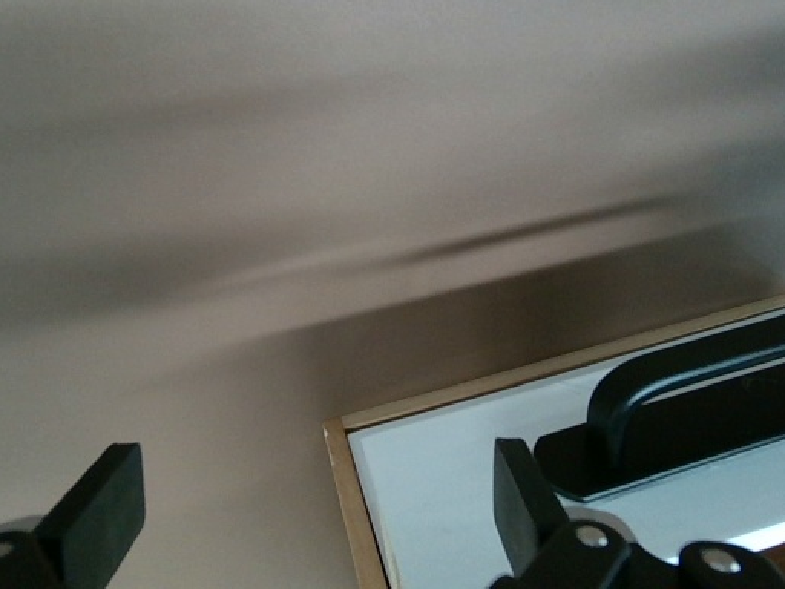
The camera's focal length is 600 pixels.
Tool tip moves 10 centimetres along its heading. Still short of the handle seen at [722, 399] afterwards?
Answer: No
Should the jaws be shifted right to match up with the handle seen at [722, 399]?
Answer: Yes
